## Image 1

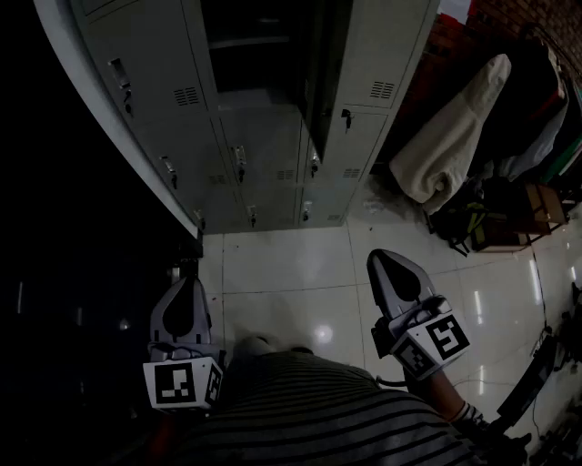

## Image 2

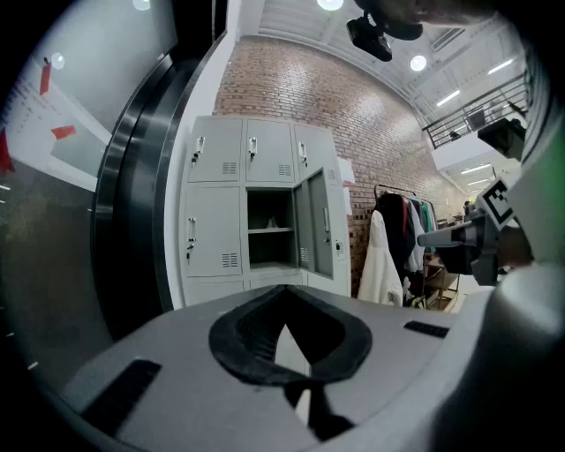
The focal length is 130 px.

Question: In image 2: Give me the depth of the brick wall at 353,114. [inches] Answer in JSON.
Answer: {"answer_in": 61.3}

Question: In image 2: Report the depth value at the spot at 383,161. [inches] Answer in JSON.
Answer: {"answer_in": 63.5}

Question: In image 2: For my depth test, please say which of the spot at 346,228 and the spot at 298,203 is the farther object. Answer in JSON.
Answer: {"answer": "spot at 346,228"}

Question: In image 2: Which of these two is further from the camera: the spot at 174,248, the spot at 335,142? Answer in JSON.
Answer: {"answer": "spot at 335,142"}

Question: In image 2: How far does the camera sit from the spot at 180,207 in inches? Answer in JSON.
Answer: {"answer_in": 20.6}

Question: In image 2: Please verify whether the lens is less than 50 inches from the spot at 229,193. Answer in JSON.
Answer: {"answer": true}

